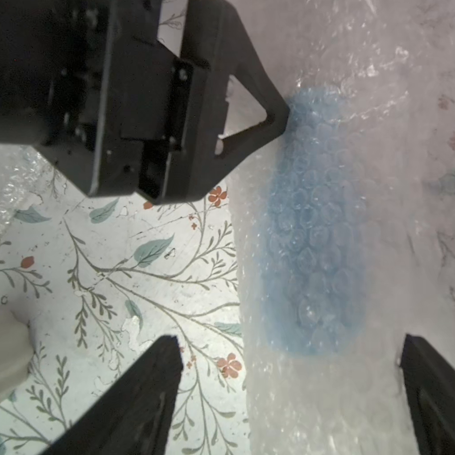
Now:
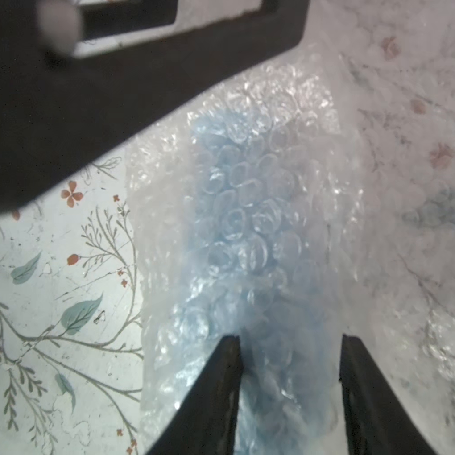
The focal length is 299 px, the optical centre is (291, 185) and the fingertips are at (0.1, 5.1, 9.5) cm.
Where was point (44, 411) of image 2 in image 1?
[113, 331]
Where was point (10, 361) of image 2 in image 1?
[83, 288]
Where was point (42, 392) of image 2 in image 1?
[112, 315]
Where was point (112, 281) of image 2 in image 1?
[183, 224]
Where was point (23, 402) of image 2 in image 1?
[93, 323]
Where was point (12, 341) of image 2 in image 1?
[87, 271]
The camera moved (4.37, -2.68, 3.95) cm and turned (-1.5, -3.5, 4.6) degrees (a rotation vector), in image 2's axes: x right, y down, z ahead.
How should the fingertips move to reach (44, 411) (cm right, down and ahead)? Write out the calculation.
Same point in image 1: (113, 331)
Lens distortion: small
Without the rotation = (113, 331) rotated by (1.5, 3.5, -4.6) degrees = (150, 329)
Shift in x = 150 - 44 = 106 px
Pixels from centre = 150 - 291 = -141 px
Depth = (focal length * move right - pixels from centre * move ahead) / shift = (299 * 4.37 - (-141) * 3.95) / 106 = (1306.63 - (-556.95)) / 106 = 1863.58 / 106 = 17.6 cm
Right of the camera ~ -14.6 cm
Down from the camera ~ 12.5 cm
From the fingertips = (right, down, depth) - fingertips = (-14.6, 12.5, 17.6) - (0.1, 5.1, 9.5) = (-14.7, 7.4, 8.1) cm
Between the fingers? no
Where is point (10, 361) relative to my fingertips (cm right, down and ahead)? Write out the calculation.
Same point in image 1: (83, 288)
Lens distortion: small
Without the rotation = (83, 288) rotated by (1.5, 3.5, -4.6) degrees = (119, 290)
Shift in x = 119 - 10 = 109 px
Pixels from centre = 119 - 291 = -172 px
Depth = (focal length * move right - pixels from centre * move ahead) / shift = (299 * 4.37 - (-172) * 3.95) / 109 = (1306.63 - (-679.4)) / 109 = 1986.03 / 109 = 18.2 cm
Right of the camera ~ -17.2 cm
Down from the camera ~ 10.0 cm
From the fingertips = (right, down, depth) - fingertips = (-17.2, 10.0, 18.2) - (0.1, 5.1, 9.5) = (-17.3, 4.9, 8.7) cm
Between the fingers? no
